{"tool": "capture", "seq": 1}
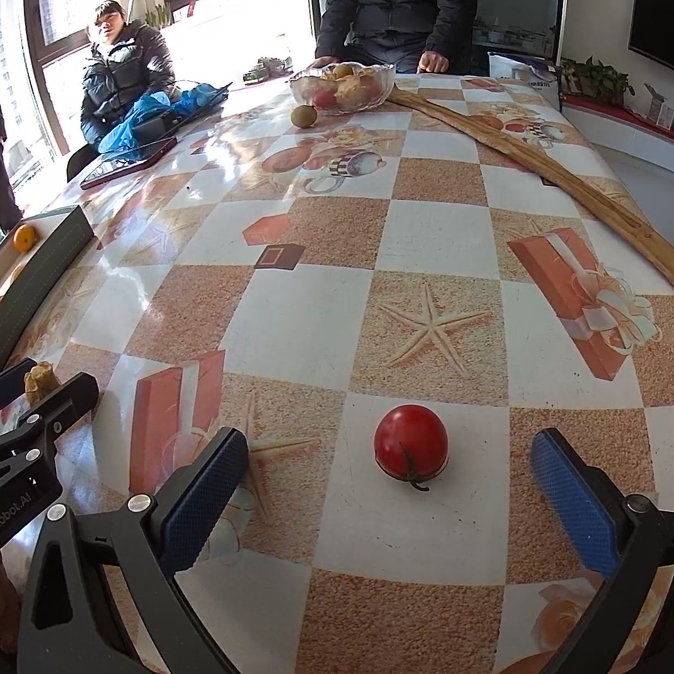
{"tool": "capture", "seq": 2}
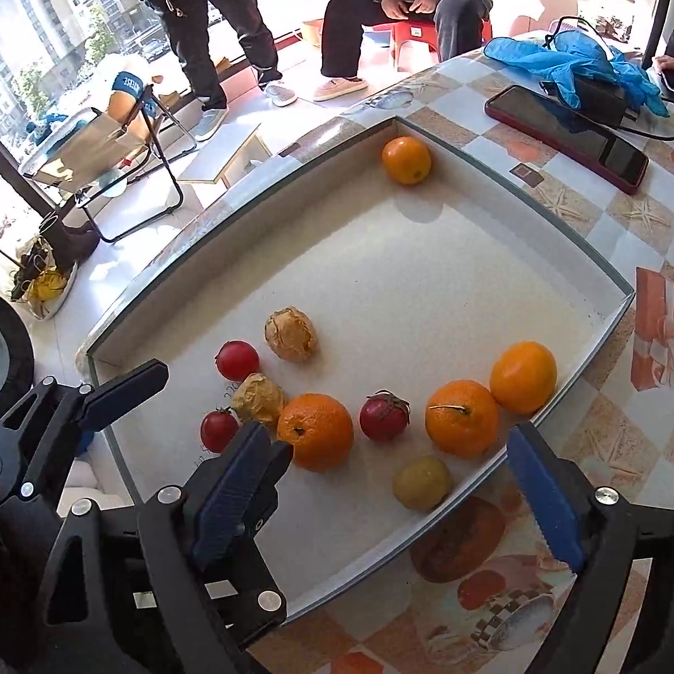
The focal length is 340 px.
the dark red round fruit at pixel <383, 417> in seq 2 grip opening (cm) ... 2
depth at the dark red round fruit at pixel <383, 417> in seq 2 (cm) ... 16
